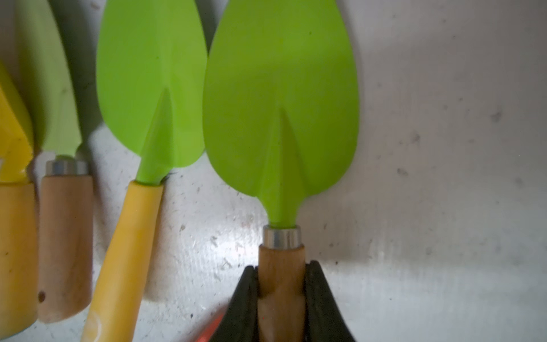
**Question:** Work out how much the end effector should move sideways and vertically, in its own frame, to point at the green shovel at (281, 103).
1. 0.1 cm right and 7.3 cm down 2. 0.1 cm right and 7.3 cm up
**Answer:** 2. 0.1 cm right and 7.3 cm up

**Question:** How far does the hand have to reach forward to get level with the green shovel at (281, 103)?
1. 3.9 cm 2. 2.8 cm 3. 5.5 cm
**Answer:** 2. 2.8 cm

